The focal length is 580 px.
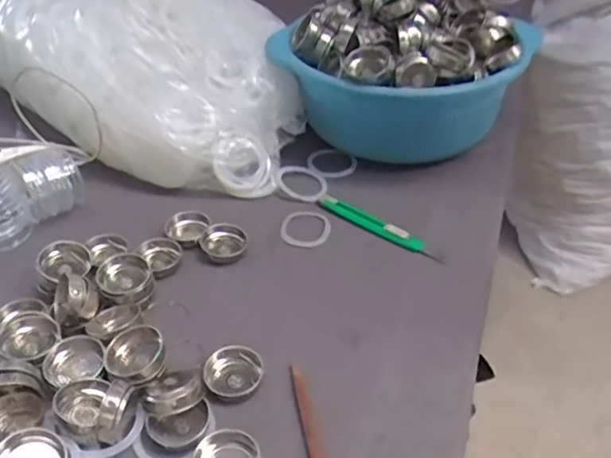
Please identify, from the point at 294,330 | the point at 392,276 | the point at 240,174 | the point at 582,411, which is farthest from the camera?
the point at 582,411

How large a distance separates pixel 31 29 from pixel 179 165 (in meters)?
0.27

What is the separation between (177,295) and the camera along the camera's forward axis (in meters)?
0.52

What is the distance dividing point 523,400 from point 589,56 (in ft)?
2.30

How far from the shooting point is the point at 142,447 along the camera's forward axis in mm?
406

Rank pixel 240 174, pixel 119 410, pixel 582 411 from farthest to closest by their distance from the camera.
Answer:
pixel 582 411 → pixel 240 174 → pixel 119 410

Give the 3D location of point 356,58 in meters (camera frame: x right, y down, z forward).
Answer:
(0.052, -0.173, 0.584)

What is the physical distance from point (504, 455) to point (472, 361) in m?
0.79

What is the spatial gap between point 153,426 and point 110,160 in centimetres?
34.4

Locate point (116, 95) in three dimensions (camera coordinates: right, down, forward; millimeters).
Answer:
(-202, -143, 616)

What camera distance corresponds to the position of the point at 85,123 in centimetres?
64.0

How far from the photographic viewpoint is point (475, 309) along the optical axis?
0.51 meters

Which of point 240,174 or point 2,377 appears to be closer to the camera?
point 2,377

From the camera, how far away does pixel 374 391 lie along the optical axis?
44.1cm

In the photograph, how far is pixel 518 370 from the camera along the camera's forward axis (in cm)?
121.8

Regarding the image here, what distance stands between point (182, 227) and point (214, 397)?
0.703 feet

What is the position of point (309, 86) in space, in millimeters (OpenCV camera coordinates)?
(5, -156, 632)

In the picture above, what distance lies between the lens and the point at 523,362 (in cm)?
122.9

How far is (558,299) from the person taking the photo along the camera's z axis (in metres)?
1.46

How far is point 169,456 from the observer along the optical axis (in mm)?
402

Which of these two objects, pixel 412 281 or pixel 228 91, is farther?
pixel 228 91

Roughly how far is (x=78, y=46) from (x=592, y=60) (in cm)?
95.5
